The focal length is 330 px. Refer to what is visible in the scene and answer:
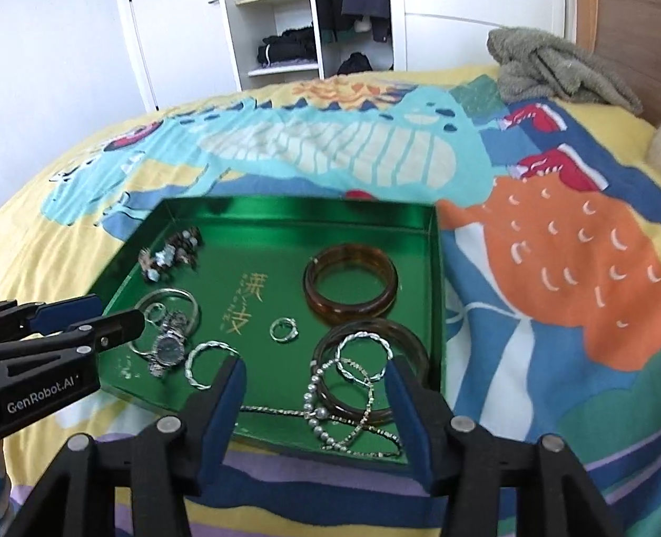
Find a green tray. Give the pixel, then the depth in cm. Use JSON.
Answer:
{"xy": [299, 209], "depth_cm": 31.3}

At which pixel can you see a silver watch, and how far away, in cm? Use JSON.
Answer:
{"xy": [168, 340], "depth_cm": 22.1}

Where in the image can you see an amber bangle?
[348,282]

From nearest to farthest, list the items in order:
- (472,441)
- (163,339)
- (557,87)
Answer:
(472,441)
(163,339)
(557,87)

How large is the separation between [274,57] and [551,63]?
131.6cm

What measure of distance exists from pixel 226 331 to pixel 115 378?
0.347ft

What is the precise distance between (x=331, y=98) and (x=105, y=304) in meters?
0.635

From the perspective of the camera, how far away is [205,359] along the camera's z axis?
220 mm

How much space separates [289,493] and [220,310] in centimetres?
15.5

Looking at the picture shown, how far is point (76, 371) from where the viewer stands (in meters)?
0.091

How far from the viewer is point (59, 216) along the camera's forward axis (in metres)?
0.411

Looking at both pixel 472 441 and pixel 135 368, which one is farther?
pixel 135 368

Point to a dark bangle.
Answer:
(412, 346)

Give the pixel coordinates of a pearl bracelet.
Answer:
(321, 411)

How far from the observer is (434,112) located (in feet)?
1.790

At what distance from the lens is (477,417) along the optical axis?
0.551ft

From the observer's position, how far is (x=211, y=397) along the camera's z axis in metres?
0.085

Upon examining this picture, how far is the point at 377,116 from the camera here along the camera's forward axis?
0.531 metres

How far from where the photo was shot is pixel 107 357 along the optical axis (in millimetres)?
222

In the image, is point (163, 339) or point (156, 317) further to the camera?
point (156, 317)

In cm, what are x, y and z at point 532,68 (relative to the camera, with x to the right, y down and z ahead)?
(38.1, -37.3, 42.7)

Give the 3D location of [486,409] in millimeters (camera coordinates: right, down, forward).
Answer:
(95, 85, 166)
